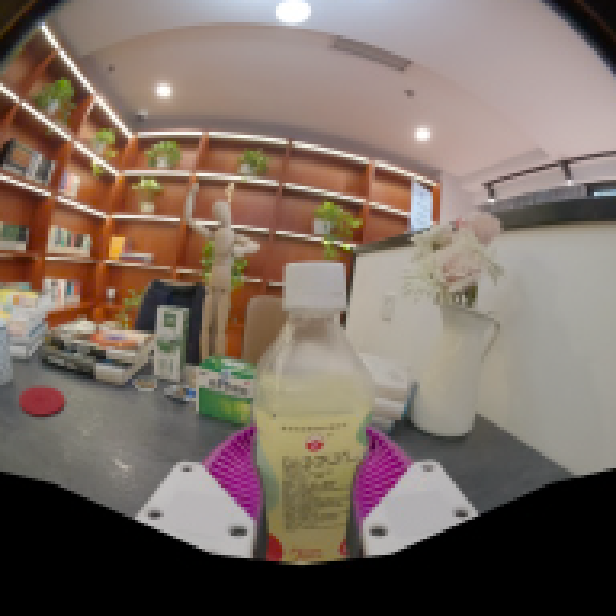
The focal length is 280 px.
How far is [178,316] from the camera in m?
0.445

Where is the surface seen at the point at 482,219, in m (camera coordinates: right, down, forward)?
(0.308, -0.155, 0.404)

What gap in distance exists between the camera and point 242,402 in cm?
35.4

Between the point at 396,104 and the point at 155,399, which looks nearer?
the point at 155,399

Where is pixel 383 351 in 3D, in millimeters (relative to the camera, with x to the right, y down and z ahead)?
(272, 156, 980)

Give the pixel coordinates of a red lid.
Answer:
(43, 402)

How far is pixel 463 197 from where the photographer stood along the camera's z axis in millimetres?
2427

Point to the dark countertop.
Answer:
(72, 450)

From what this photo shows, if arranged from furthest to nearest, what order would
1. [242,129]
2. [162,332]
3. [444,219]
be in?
[444,219] > [242,129] > [162,332]

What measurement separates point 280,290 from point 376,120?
1735 mm

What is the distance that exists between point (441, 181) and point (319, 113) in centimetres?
137.2

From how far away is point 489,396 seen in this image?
458mm

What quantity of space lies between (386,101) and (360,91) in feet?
0.676

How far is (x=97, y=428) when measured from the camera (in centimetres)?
24.7

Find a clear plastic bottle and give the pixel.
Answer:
(312, 418)

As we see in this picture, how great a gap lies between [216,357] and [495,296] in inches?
21.40

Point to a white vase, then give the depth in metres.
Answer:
(447, 376), 0.383 metres

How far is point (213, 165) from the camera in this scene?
227.9cm

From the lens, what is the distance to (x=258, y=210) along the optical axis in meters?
2.403

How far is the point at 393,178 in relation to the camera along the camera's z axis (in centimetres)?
255.5

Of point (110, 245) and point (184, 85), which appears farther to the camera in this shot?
point (110, 245)
